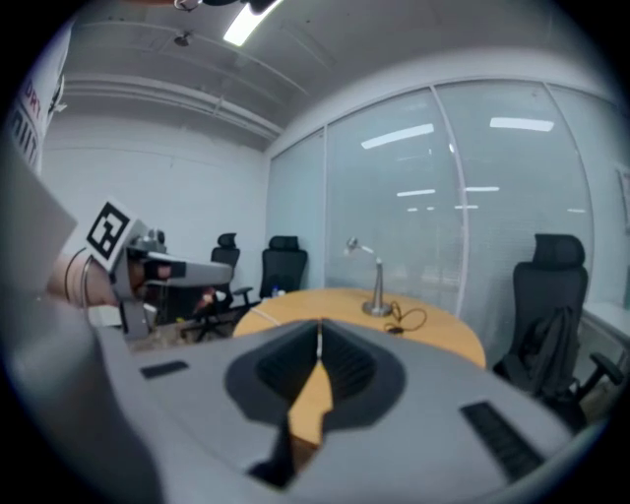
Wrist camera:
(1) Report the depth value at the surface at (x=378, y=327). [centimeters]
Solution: Close to 53.3 centimeters.
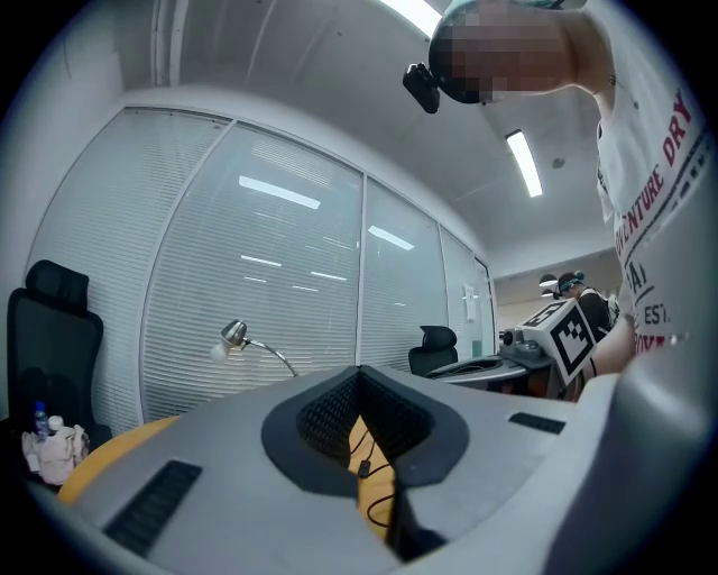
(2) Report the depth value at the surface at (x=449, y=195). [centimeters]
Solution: Close to 236.6 centimeters.
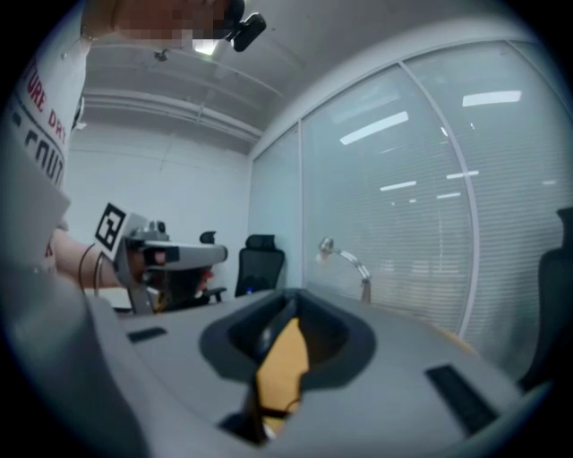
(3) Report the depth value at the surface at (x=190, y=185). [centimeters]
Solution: Close to 163.0 centimeters.
